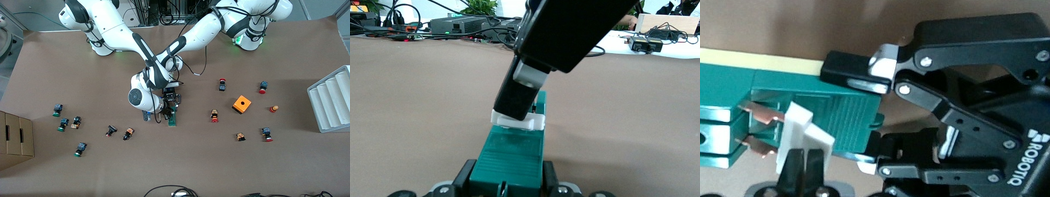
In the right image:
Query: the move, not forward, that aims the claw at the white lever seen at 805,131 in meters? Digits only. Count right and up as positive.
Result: 0.001, 0.024
